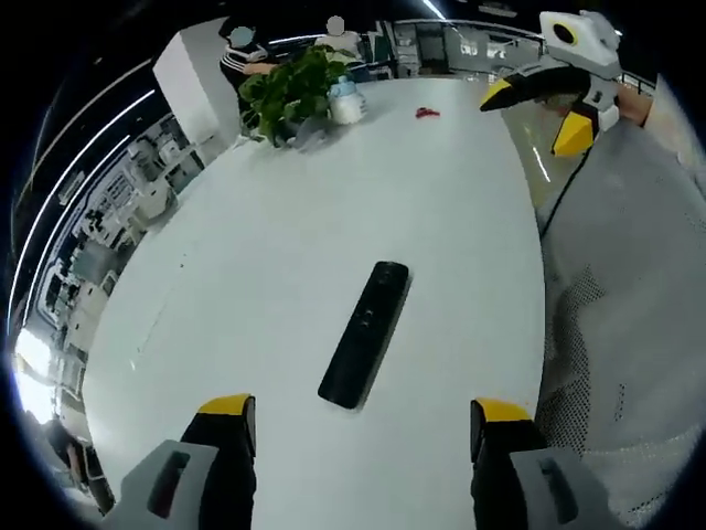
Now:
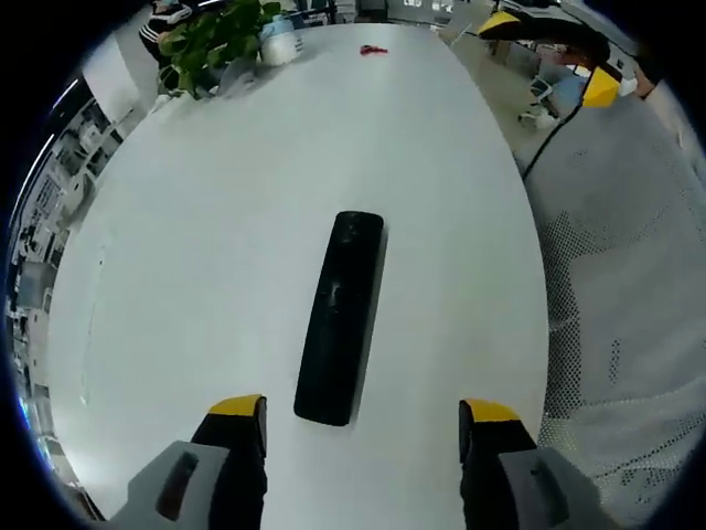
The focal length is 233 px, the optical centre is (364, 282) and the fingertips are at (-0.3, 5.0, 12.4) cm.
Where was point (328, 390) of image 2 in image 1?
[346, 380]
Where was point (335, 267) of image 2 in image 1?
[370, 299]
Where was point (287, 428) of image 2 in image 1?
[309, 407]
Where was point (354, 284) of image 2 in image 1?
[380, 312]
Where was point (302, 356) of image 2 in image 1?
[333, 355]
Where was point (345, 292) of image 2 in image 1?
[373, 316]
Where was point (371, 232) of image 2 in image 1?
[399, 277]
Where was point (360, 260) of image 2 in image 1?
[387, 296]
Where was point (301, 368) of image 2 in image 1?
[331, 363]
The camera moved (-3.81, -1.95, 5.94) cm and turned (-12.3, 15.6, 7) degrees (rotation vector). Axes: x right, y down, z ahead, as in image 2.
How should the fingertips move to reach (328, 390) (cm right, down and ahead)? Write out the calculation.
In image 1: (346, 380)
Lens distortion: small
With the camera's turn undone = (346, 380) rotated by (12.3, -15.6, -7) degrees = (292, 334)
Parallax in y = 334 − 390 = -56 px
Pixels from centre = 334 − 282 = 52 px
Depth = (focal length × move down − pixels from centre × move ahead) ÷ parallax = (233 × (-1.95) − 52 × 5.94) ÷ (-56) = (-454.35 − 308.88) ÷ (-56) = -763.23 ÷ (-56) = 13.6 cm
Right of the camera ≈ -2.3 cm
Down from the camera ≈ 6.8 cm
From the fingertips = (right, down, depth) − fingertips = (-2.3, 6.8, 13.6) − (-0.3, 5.0, 12.4) = (-2.0, 1.8, 1.2) cm
Between the fingers? maybe
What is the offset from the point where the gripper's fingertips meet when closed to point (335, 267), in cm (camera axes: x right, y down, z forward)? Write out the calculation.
In image 1: (370, 299)
Lens distortion: small
With the camera's turn undone = (370, 299) rotated by (12.3, -15.6, -7) degrees = (304, 251)
Parallax in x = 304 − 335 = -31 px
Pixels from centre = 304 − 364 = -60 px
Depth = (focal length × move right − pixels from centre × move ahead) ÷ parallax = (233 × (-3.81) − (-60) × 5.94) ÷ (-31) = (-887.73 − (-356.4)) ÷ (-31) = -531.33 ÷ (-31) = 17.1 cm
Right of the camera = (x − centre x) × depth ÷ focal length = (335 − 364) × 17.1 ÷ 233 = -2.1 cm
Down from the camera = (y − centre y) × depth ÷ focal length = (267 − 282) × 17.1 ÷ 233 = -1.1 cm
From the fingertips = (right, down, depth) − fingertips = (-2.1, -1.1, 17.1) − (-0.3, 5.0, 12.4) = (-1.8, -6.1, 4.7) cm
Between the fingers? no
